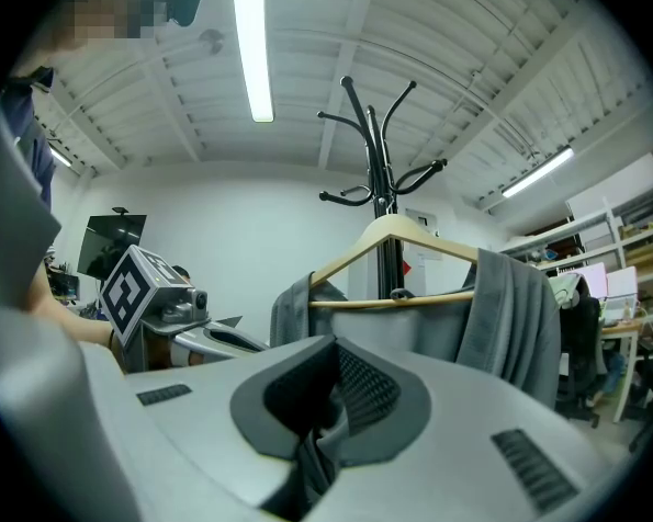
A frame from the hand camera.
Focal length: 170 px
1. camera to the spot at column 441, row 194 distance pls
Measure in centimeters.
Approx. 188.8cm.
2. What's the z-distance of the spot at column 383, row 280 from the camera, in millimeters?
Approx. 282mm.
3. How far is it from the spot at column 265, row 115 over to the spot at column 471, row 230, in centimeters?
Approx. 296.6cm.
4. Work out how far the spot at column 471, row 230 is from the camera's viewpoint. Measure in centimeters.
Approx. 201.0cm.
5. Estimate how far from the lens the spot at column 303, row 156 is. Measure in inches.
Approx. 75.9in.
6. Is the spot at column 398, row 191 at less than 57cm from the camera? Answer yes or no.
Yes.
